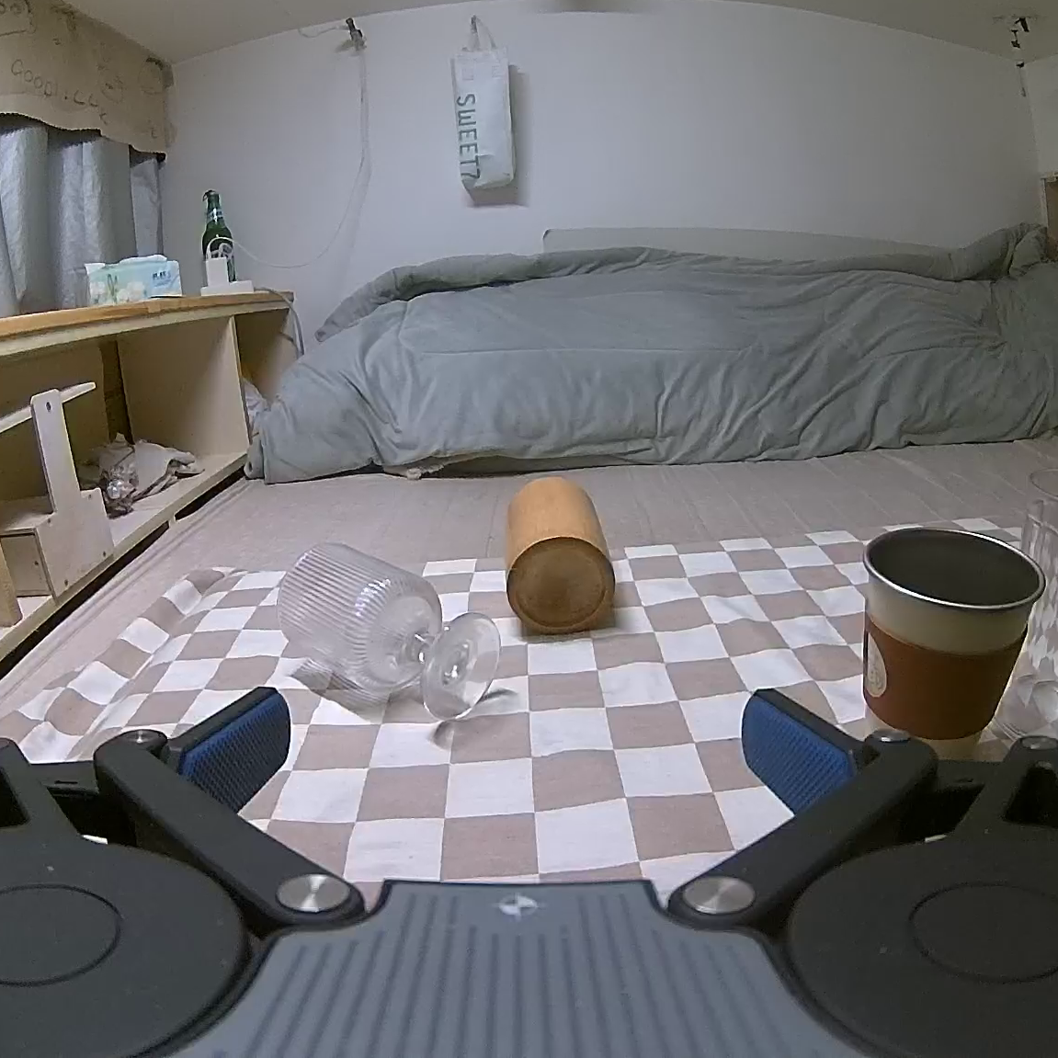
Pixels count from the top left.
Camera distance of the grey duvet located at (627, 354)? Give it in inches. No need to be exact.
~44 inches
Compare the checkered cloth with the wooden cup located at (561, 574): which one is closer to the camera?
the checkered cloth
